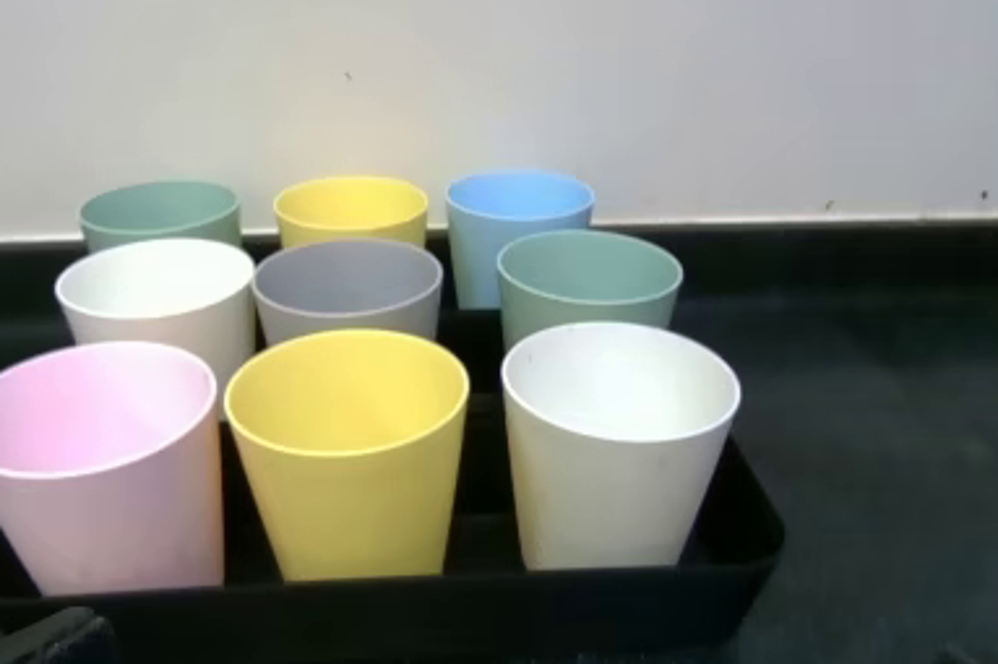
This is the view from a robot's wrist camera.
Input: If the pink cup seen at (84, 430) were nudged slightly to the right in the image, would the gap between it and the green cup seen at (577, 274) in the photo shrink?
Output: yes
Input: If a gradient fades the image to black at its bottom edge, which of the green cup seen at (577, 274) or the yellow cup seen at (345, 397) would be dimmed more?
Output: the yellow cup
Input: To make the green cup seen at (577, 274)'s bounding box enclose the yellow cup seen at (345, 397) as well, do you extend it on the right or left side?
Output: left
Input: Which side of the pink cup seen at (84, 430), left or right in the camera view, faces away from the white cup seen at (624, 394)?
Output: left
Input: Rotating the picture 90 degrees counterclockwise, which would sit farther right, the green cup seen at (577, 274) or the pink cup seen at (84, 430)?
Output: the pink cup
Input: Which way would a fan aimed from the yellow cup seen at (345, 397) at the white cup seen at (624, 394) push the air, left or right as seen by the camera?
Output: right
